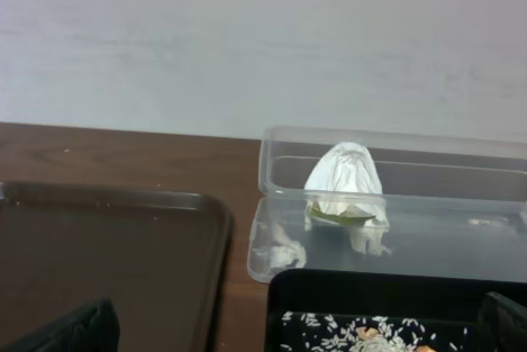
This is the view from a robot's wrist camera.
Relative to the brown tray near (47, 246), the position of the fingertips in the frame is lower.
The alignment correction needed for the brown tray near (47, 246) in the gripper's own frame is 23 cm left and 12 cm down.
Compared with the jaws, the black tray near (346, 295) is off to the right.
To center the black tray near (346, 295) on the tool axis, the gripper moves 5 cm right and 13 cm down.
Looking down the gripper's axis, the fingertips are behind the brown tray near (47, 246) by 22 cm.
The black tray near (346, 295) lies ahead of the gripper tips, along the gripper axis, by 17 cm.
